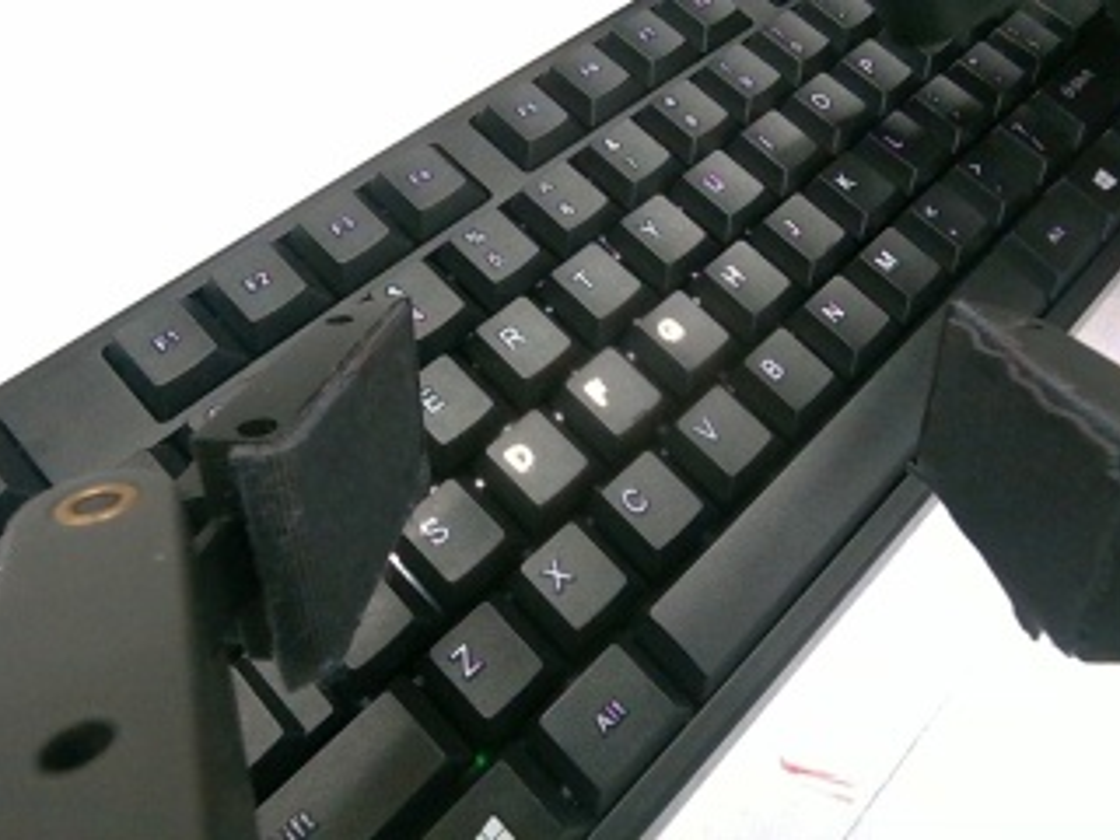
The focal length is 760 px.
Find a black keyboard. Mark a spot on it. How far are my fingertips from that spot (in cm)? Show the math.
Where the fingertips would meet: pixel (656, 386), depth: about 10.8 cm
Black keyboard: pixel (680, 232), depth: about 15.4 cm
Forward = object depth - fingertip depth = 15.4 - 10.8 = 4.6 cm
Right of the fingertips: about 0.7 cm
Down from the fingertips: about -3.3 cm
Distance = sqrt(forward^2 + right^2 + down^2) = sqrt(4.6^2 + 0.7^2 + (-3.3)^2) = 5.7 cm
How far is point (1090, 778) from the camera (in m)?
0.137
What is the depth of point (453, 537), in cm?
12.4
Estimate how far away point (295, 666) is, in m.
0.079
